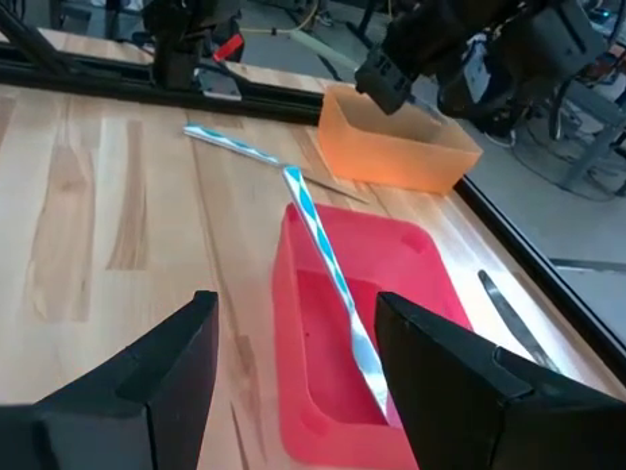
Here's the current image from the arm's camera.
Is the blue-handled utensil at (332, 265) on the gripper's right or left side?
right
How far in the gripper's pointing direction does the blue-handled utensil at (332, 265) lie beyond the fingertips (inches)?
7.8
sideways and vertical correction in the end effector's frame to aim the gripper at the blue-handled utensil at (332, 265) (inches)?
1.5 to the right, then 2.9 down
